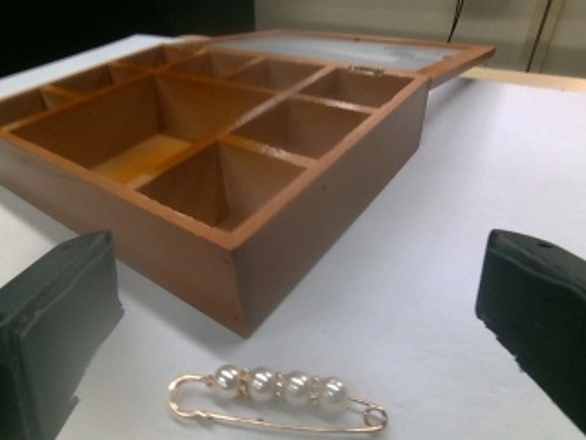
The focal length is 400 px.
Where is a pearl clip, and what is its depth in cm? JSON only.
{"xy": [266, 385], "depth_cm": 14.6}
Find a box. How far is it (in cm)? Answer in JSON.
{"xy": [217, 147], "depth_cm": 20.4}
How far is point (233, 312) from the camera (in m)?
0.158
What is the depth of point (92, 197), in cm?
18.6
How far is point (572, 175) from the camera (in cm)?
23.6
